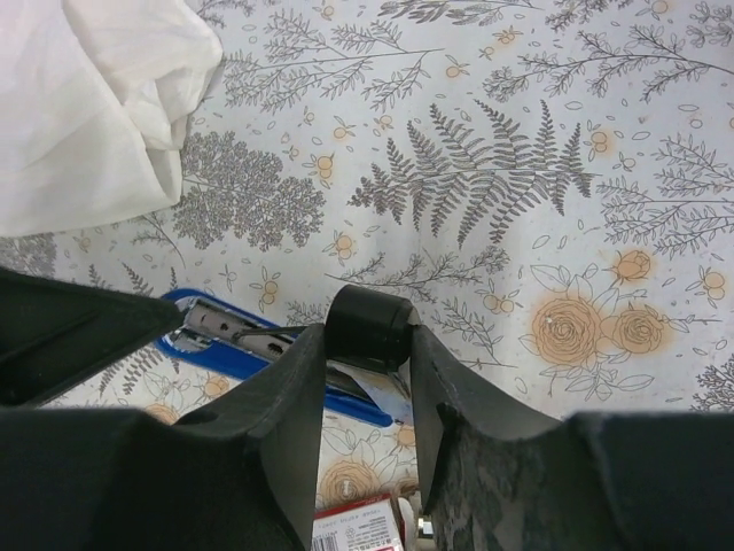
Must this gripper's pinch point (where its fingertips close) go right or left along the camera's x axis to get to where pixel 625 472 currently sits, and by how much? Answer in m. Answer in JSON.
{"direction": "right", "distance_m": 0.020}

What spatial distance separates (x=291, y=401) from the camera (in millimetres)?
90

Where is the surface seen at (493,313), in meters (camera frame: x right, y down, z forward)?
(0.078, 0.021, 0.285)

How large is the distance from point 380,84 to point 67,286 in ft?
0.765

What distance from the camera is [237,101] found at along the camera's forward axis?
339 millimetres

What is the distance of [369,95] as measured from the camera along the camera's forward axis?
31.8cm

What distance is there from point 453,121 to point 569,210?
9.7cm

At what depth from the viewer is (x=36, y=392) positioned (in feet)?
0.621

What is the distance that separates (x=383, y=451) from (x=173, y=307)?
0.159 m

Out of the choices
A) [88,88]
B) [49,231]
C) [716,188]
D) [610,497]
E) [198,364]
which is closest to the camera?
[610,497]

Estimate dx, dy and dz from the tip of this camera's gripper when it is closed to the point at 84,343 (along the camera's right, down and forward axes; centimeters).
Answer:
(-12.9, 1.0, 5.2)

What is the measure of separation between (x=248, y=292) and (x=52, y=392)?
14.5cm

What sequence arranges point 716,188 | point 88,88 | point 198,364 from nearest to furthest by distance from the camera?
point 198,364
point 716,188
point 88,88

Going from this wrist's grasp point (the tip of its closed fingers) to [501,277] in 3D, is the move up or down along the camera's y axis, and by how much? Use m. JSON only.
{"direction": "up", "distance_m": 0.021}

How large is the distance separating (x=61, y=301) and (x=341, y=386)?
13.2 centimetres

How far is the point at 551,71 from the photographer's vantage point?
0.294 meters

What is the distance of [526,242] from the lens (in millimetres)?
286

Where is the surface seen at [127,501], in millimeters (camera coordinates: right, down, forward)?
(-21, 19, 38)

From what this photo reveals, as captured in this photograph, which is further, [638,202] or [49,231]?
[49,231]

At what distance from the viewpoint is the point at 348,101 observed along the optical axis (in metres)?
0.321

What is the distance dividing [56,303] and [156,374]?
0.144 metres

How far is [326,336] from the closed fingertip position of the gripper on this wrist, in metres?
0.015

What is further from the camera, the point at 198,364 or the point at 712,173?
the point at 712,173

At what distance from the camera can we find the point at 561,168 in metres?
0.287

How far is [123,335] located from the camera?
20.9 centimetres

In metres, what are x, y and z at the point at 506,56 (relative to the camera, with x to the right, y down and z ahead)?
(0.092, -0.151, 0.301)

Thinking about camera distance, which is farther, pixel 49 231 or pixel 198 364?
pixel 49 231
